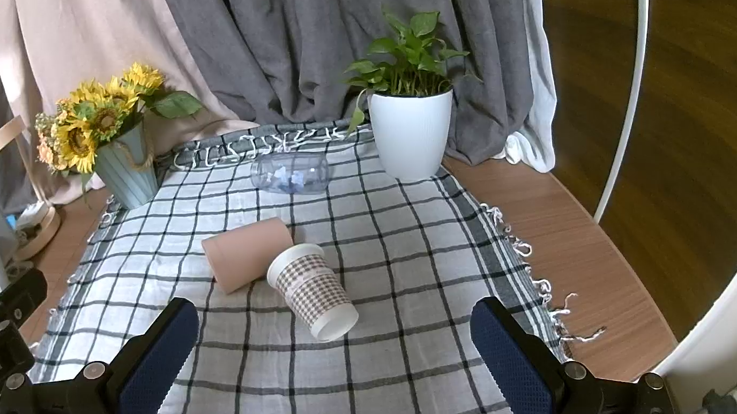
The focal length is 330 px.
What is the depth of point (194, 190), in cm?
61.4
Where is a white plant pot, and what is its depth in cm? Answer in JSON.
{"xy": [410, 137], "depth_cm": 49.2}
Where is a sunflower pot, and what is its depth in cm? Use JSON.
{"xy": [128, 172], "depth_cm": 55.0}
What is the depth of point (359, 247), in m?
0.44
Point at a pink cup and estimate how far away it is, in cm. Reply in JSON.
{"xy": [249, 254], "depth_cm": 38.3}
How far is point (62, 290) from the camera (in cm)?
42.7
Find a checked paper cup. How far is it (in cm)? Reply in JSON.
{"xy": [313, 290], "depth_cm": 32.2}
